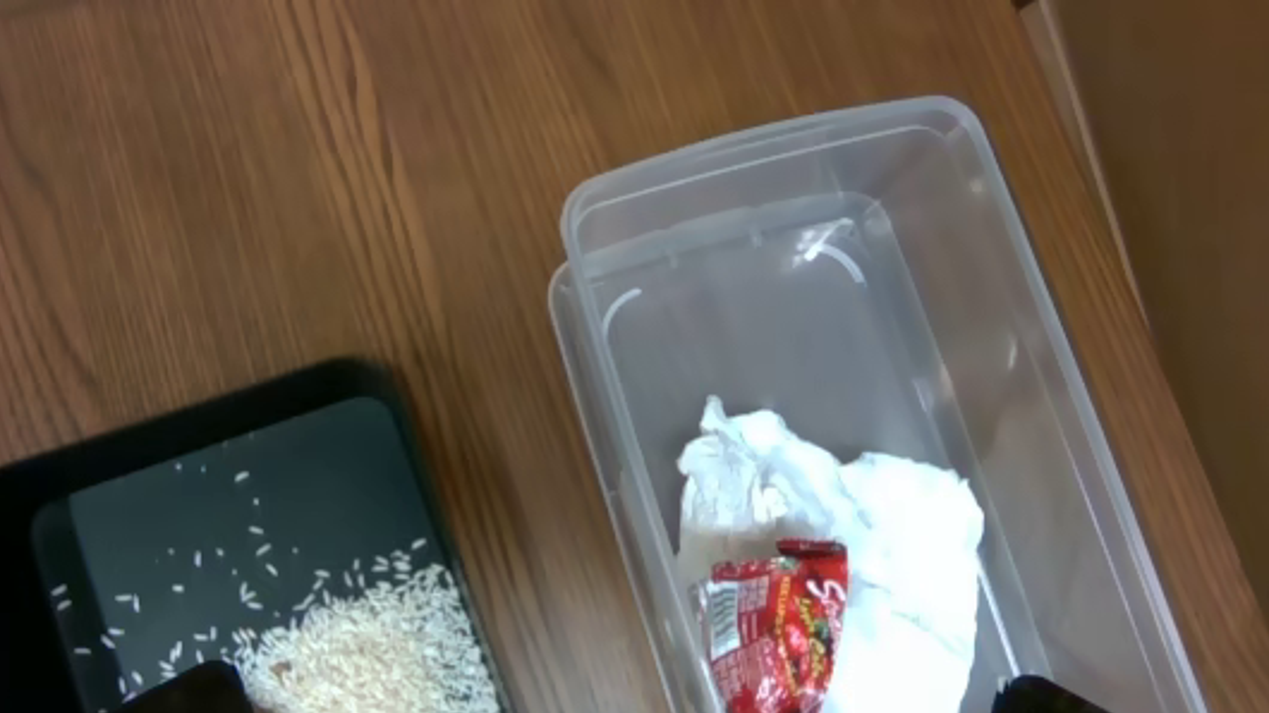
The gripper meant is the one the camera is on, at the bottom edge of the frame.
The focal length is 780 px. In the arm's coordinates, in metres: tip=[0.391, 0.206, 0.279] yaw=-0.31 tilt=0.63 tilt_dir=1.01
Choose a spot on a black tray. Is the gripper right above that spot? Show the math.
Black tray: pixel (1, 513)
Where the gripper would land: (518, 593)
Offset right in the picture ≈ -0.225 m
Offset up in the picture ≈ 0.034 m
Picture right, in the arm's axes = (cos(yaw), sin(yaw)) = (cos(-0.31), sin(-0.31)) = (0.952, -0.305)
Picture up, in the arm's axes = (-sin(yaw), cos(yaw)) = (0.305, 0.952)
Move = offset right · picture right + offset up · picture up = -0.225 · (0.952, -0.305) + 0.034 · (0.305, 0.952) = (-0.204, 0.101) m
Goal = tip + move = (0.391, 0.206) + (-0.204, 0.101) = (0.187, 0.307) m
Length of the move = √((-0.204)² + 0.101²) = 0.228 m
Lined up (within 0.02 m)? 0.228 ≥ 0.02, so no
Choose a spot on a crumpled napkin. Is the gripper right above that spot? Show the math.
Crumpled napkin: pixel (875, 563)
Where the gripper would land: (518, 593)
Offset right in the picture ≈ 0.167 m
Offset up in the picture ≈ 0.014 m
Picture right, in the arm's axes = (cos(yaw), sin(yaw)) = (cos(-0.31), sin(-0.31)) = (0.952, -0.305)
Picture up, in the arm's axes = (-sin(yaw), cos(yaw)) = (0.305, 0.952)
Move = offset right · picture right + offset up · picture up = 0.167 · (0.952, -0.305) + 0.014 · (0.305, 0.952) = (0.163, -0.038) m
Goal = tip + move = (0.391, 0.206) + (0.163, -0.038) = (0.554, 0.168) m
Length of the move = √(0.163² + (-0.038)²) = 0.167 m
Lined up (within 0.02 m)? 0.167 ≥ 0.02, so no
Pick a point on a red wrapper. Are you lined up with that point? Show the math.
Red wrapper: pixel (779, 683)
Where the gripper would land: (518, 593)
Offset right in the picture ≈ 0.109 m
Offset up in the picture ≈ -0.035 m
Picture right, in the arm's axes = (cos(yaw), sin(yaw)) = (cos(-0.31), sin(-0.31)) = (0.952, -0.305)
Picture up, in the arm's axes = (-sin(yaw), cos(yaw)) = (0.305, 0.952)
Move = offset right · picture right + offset up · picture up = 0.109 · (0.952, -0.305) + (-0.035) · (0.305, 0.952) = (0.093, -0.067) m
Goal = tip + move = (0.391, 0.206) + (0.093, -0.067) = (0.484, 0.139) m
Length of the move = √(0.093² + (-0.067)²) = 0.115 m
Lined up (within 0.02 m)? 0.115 ≥ 0.02, so no
